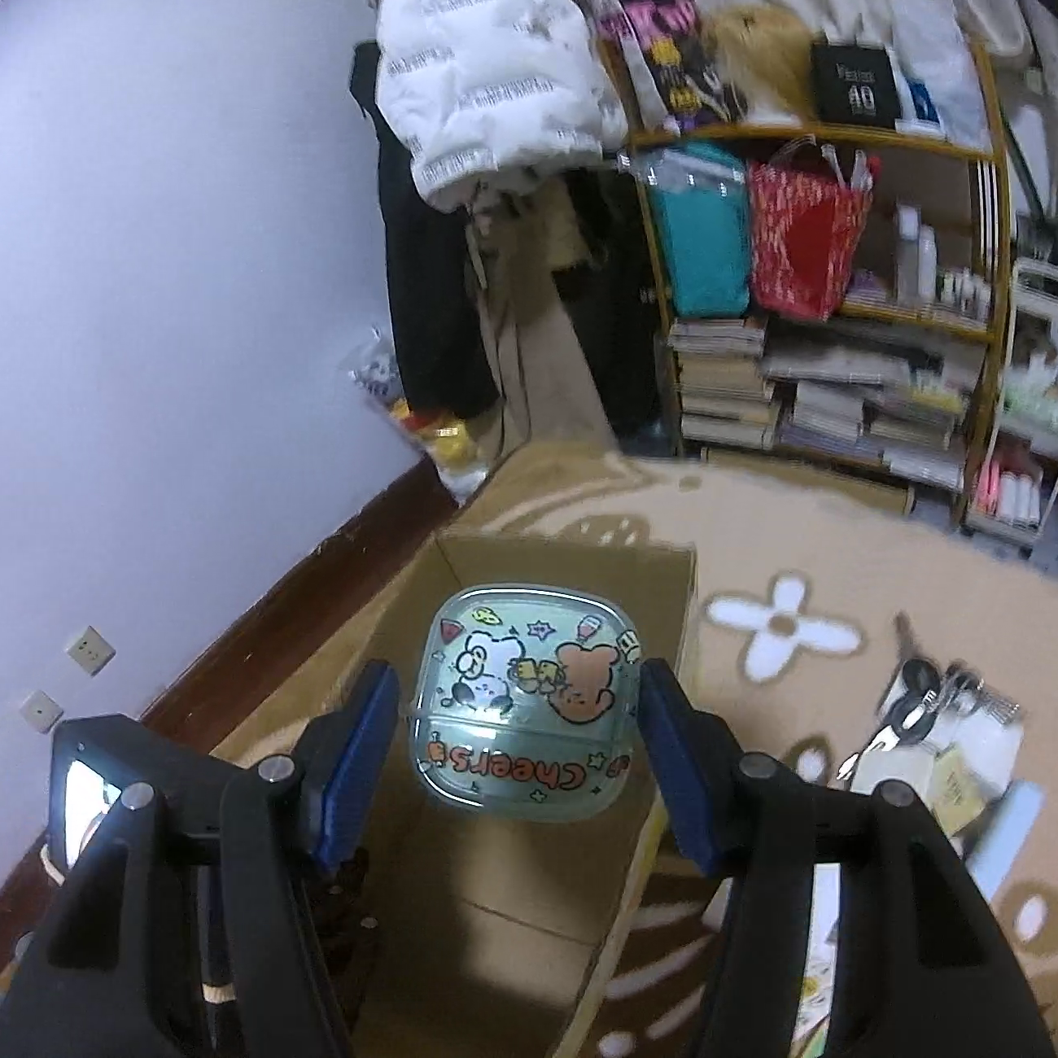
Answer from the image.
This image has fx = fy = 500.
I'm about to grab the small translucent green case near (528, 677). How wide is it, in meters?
0.050 meters
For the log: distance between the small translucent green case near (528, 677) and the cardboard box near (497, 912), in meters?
0.192 meters
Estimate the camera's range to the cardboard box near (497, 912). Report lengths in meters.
0.207 meters
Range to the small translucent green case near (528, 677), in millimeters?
106 millimeters
